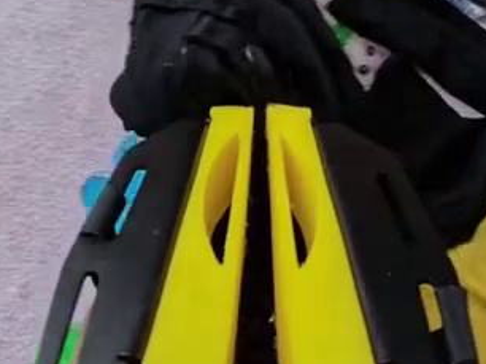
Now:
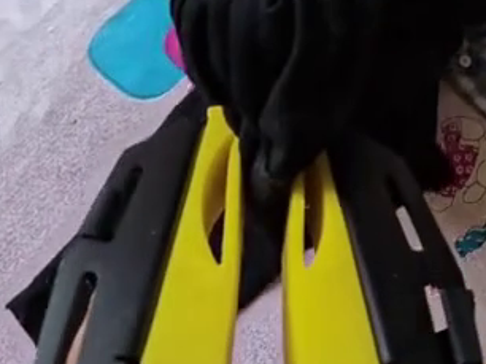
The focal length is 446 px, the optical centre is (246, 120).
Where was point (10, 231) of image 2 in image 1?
out of view
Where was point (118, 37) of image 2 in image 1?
out of view
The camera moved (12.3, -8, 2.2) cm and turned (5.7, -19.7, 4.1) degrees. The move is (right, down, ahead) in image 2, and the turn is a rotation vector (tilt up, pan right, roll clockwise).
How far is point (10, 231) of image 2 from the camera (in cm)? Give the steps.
Same point in image 1: out of view, so can't triangulate
Depth by eye ≈ 37.9 cm
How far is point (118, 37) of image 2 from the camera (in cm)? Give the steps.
Same point in image 1: out of view, so can't triangulate
Depth by eye ≈ 45.3 cm
